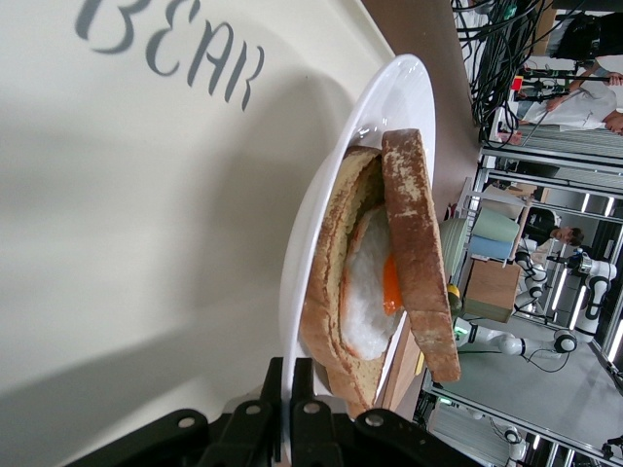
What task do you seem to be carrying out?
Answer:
making a sandwich
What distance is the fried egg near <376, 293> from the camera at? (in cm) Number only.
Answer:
17.9
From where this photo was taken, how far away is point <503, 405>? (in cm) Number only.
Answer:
213.7
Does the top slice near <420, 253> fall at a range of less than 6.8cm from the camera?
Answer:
no
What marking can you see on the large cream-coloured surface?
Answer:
dark grey lettering
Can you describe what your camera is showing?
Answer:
A sideways view shows a fried egg between two slices of bread on a white plate, with a black gripper at the edge, a cream surface with lettering beside it, and robot arms and people in the background.
